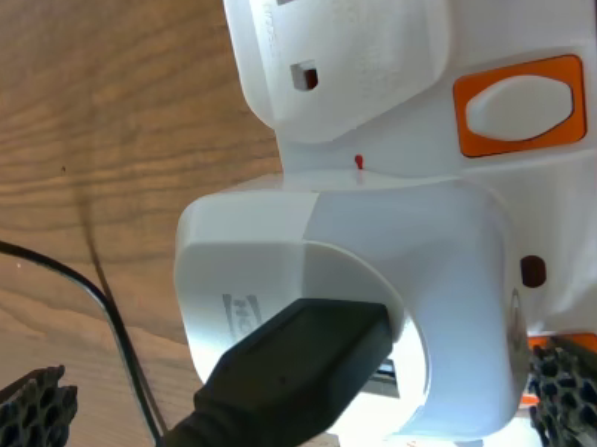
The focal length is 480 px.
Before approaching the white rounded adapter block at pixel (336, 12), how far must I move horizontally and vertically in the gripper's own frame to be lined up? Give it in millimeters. 11 to the right, 68 up
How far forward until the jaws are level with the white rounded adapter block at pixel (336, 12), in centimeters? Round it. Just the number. 3
